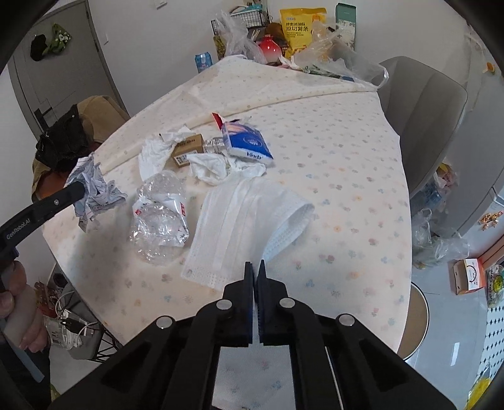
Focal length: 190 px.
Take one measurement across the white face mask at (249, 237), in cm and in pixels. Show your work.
Physical size ≈ 7.7 cm
Opposite edges: (198, 219), (283, 249)
Size in the image = √((283 − 198)² + (249 − 219)²) = 90 px
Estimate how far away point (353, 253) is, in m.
0.155
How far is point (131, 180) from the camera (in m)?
0.266
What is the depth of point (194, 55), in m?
0.874
